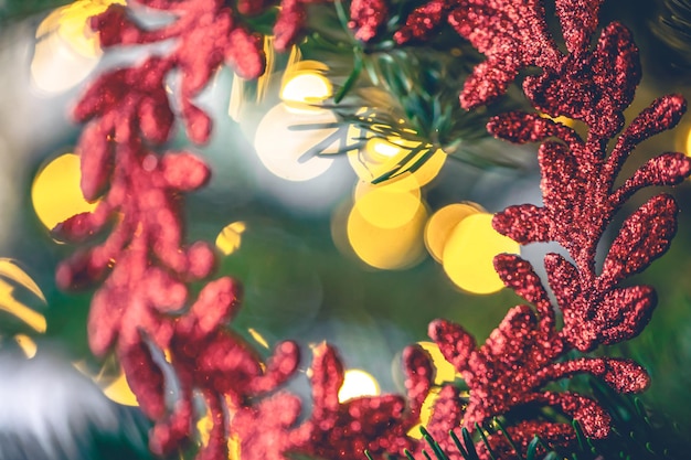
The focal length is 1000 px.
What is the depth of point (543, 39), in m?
0.215
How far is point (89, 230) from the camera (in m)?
0.226
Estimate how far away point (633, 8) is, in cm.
22.3
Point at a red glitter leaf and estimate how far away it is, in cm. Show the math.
Pixel: (530, 129)
Endpoints: (488, 122), (580, 138)
Apparent size = sqrt((580 - 488)^2 + (138 - 122)^2) = 93 px
True size ≈ 2.0 cm
Distance from the camera = focal length * true size / apparent size = 1000 * 2.0 / 93 = 21.5 cm
